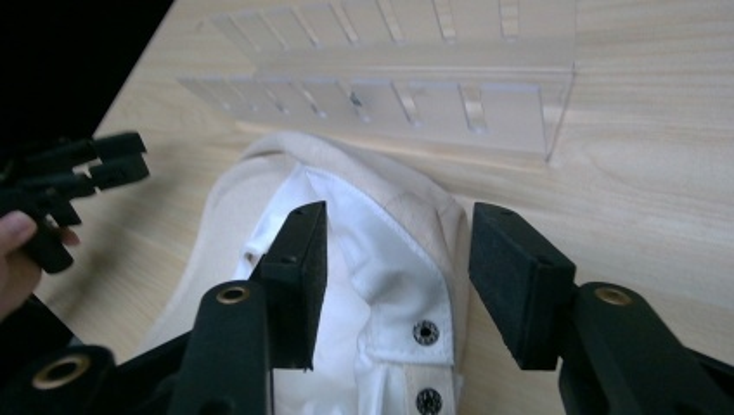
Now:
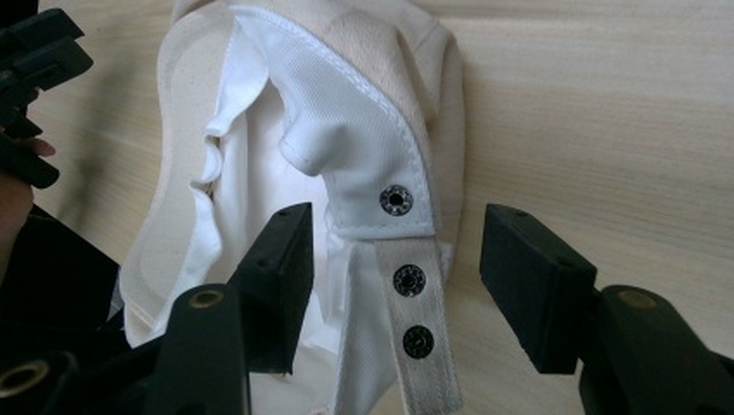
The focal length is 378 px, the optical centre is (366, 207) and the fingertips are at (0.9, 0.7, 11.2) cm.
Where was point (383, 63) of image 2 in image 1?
[428, 232]
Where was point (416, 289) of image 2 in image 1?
[434, 411]
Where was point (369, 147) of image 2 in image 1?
[413, 290]
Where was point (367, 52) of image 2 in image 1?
[417, 223]
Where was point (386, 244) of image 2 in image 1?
[413, 369]
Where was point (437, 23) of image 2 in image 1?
[453, 200]
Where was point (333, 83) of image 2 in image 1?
[393, 241]
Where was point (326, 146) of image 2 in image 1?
[385, 284]
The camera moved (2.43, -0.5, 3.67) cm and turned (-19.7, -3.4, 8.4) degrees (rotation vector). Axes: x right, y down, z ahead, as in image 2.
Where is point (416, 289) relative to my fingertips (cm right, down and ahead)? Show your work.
Match in image 1: (434, 411)
Lens distortion: small
Without the rotation = (434, 411) rotated by (19.7, 3.4, -8.4) degrees = (466, 254)
Disparity in x = 466 - 416 = 50 px
Pixels from centre = 466 - 366 = 100 px
Depth = (focal length · move right - pixels from centre · move ahead) / disparity = (378 · 2.43 - 100 · 3.67) / 50 = (918.54 - 367) / 50 = 551.54 / 50 = 11.0 cm
Right of the camera = (x - centre x) · depth / focal length = (416 - 366) · 11.0 / 378 = 1.5 cm
Down from the camera = (y - centre y) · depth / focal length = (289 - 207) · 11.0 / 378 = 2.4 cm
Offset = (right, down, depth) - fingertips = (1.5, 2.4, 11.0) - (0.9, 0.7, 11.2) = (0.6, 1.7, -0.2) cm
Would the fingertips close on that exact spot? maybe
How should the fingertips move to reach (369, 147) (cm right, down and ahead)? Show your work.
Match in image 1: (413, 290)
Lens distortion: small
Without the rotation = (413, 290) rotated by (19.7, 3.4, -8.4) degrees = (437, 150)
Disparity in x = 437 - 369 = 68 px
Pixels from centre = 437 - 366 = 71 px
Depth = (focal length · move right - pixels from centre · move ahead) / disparity = (378 · 2.43 - 71 · 3.67) / 68 = (918.54 - 260.57) / 68 = 657.97 / 68 = 9.7 cm
Right of the camera = (x - centre x) · depth / focal length = (369 - 366) · 9.7 / 378 = 0.1 cm
Down from the camera = (y - centre y) · depth / focal length = (147 - 207) · 9.7 / 378 = -1.5 cm
Offset = (right, down, depth) - fingertips = (0.1, -1.5, 9.7) - (0.9, 0.7, 11.2) = (-0.8, -2.2, -1.5) cm
Would the fingertips close on that exact spot? no
